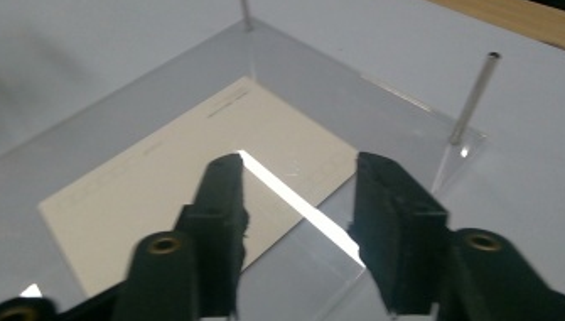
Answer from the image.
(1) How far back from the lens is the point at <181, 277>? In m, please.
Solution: Roughly 0.060 m.
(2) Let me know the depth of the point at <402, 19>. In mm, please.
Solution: Estimated at 353 mm.
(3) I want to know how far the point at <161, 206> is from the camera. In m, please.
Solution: Close to 0.231 m.
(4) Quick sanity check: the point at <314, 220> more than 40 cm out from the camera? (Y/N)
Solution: N
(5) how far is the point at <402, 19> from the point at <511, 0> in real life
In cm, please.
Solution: It's about 14.3 cm.
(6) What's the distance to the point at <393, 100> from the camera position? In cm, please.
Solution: I'd estimate 28.4 cm.
